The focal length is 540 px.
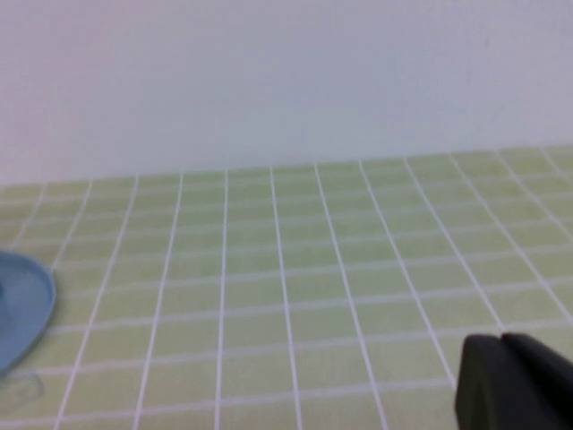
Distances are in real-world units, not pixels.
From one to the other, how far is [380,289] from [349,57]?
25.1 centimetres

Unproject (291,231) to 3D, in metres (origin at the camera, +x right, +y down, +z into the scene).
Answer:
(0.011, 0.009, 0.498)

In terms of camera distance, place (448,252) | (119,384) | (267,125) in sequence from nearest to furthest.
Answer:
(119,384) < (448,252) < (267,125)

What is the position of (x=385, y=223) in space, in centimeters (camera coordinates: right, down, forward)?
(9.8, 0.1, 50.2)

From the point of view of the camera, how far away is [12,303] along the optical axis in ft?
1.409

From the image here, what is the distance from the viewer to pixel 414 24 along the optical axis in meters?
0.532

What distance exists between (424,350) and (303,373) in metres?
0.084

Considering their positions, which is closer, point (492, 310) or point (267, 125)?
point (492, 310)

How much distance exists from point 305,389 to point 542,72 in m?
0.429

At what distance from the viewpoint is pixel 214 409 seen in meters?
0.336

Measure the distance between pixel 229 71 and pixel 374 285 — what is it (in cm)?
26.6

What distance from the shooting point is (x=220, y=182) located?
583mm

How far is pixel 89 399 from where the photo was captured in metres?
0.347

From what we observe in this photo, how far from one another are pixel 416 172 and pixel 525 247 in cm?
15.3

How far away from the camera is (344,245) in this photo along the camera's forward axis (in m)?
0.475

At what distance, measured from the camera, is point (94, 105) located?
55.8 centimetres

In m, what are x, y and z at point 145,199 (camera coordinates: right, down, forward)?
(-0.139, -0.024, 0.560)

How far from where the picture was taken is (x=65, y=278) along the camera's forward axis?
457mm

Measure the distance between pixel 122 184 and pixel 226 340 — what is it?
272 millimetres

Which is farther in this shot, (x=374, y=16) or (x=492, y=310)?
(x=374, y=16)

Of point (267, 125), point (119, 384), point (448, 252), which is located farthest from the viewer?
point (267, 125)

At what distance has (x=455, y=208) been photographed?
518 millimetres

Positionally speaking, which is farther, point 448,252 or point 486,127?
point 486,127
